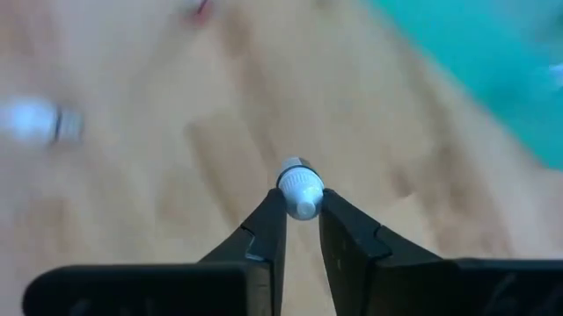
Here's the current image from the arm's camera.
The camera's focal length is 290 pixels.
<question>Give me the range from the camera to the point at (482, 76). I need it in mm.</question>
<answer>about 216 mm</answer>
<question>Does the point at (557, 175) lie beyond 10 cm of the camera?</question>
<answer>yes</answer>
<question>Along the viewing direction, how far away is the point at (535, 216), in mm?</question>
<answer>about 224 mm</answer>
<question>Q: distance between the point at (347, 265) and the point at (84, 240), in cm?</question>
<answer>about 18.2 cm</answer>
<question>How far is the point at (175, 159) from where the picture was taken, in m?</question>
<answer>about 0.190 m</answer>
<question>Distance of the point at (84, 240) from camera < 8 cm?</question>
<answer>no</answer>
